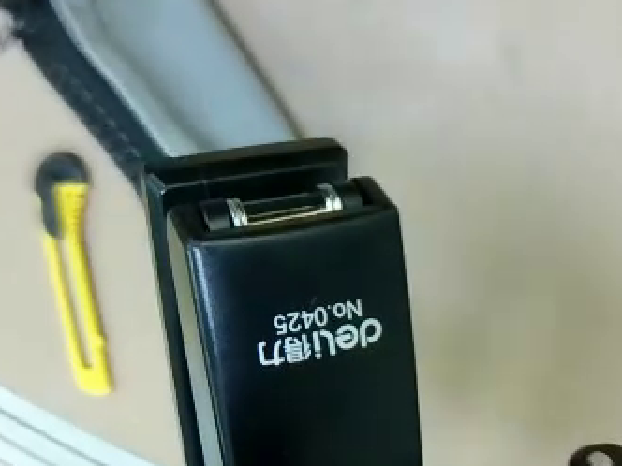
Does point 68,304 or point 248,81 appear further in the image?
point 68,304

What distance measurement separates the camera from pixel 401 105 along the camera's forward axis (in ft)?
1.059

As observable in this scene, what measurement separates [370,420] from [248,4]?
0.885ft

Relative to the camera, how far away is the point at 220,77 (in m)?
0.311

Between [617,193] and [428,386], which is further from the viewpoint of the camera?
[428,386]

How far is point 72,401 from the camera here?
15.93 inches

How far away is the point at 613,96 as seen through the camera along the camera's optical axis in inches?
11.65

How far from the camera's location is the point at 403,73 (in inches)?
12.60

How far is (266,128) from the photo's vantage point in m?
0.315

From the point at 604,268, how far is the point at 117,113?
0.768 ft

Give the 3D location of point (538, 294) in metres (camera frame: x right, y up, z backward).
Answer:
(0.111, -0.029, -0.320)

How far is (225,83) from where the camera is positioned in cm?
31.2

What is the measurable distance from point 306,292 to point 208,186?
27 millimetres

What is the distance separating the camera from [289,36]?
331 millimetres

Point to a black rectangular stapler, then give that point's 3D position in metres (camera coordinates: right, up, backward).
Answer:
[295, 354], at (-0.002, -0.019, -0.107)

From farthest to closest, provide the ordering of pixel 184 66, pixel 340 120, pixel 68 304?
1. pixel 68 304
2. pixel 340 120
3. pixel 184 66

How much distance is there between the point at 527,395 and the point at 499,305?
5.0 cm

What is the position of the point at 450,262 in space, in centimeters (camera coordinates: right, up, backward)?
(6.8, -1.4, -32.9)
